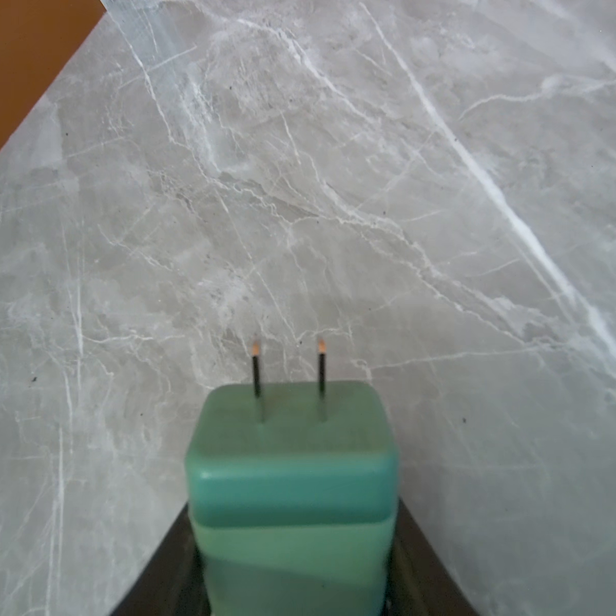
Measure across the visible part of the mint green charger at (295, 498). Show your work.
Physical size ≈ 3.9 cm
Edge pixels: (189, 498), (397, 498)
Size in the image = 397 − 189 = 208 px
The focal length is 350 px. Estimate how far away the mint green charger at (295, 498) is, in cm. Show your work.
Depth = focal length × physical size / size in the image = 350 × 3.9 / 208 = 6.6 cm
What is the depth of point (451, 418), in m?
0.114
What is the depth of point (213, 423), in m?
0.072
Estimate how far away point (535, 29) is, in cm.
16.6
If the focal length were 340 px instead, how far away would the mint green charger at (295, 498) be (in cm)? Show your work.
Depth = focal length × physical size / size in the image = 340 × 3.9 / 208 = 6.4 cm
